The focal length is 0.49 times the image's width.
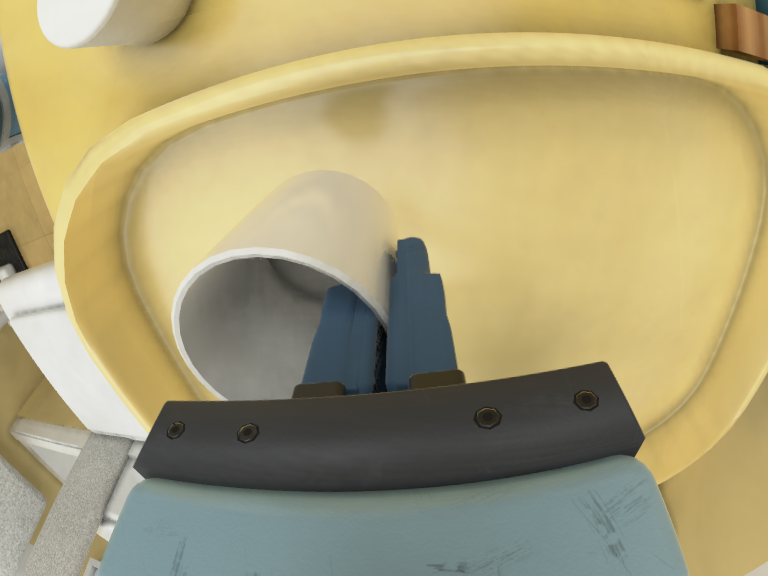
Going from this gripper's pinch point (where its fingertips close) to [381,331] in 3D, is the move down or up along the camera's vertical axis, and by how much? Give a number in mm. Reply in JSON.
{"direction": "down", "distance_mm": 22}

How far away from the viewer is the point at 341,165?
0.306m

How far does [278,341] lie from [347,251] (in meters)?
0.081

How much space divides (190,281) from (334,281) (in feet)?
0.341

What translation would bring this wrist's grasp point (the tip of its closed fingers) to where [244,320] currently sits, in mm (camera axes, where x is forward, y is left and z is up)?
(10, 66, -22)

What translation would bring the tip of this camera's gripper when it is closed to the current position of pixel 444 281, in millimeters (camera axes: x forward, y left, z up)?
(212, -56, -1)

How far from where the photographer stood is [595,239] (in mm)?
334

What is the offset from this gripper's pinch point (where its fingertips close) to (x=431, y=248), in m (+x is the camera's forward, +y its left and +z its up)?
(0.193, -0.041, 0.030)

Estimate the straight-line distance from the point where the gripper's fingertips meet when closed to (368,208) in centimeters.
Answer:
2.7

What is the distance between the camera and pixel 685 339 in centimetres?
40.4

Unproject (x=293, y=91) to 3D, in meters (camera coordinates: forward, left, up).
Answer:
(0.188, 0.051, 0.110)

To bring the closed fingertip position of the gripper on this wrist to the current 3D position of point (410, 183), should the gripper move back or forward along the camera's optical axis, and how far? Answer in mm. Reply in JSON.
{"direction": "forward", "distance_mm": 160}

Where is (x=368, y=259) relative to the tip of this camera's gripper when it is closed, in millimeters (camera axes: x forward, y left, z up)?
(-36, 8, 2)

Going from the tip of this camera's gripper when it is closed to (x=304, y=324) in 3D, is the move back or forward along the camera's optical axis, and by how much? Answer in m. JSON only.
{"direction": "forward", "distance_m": 0.035}

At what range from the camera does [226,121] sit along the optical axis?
0.932ft

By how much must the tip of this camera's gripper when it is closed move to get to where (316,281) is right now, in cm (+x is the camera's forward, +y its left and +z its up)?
(5.0, 4.0, -0.3)

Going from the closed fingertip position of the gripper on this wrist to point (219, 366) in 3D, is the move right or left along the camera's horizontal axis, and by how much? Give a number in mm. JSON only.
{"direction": "left", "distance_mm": 68}

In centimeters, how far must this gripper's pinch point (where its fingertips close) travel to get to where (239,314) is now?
7.1

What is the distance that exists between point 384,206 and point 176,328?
10.3 centimetres

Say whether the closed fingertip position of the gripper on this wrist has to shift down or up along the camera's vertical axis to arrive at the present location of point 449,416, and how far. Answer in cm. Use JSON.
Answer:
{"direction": "down", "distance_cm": 2.9}
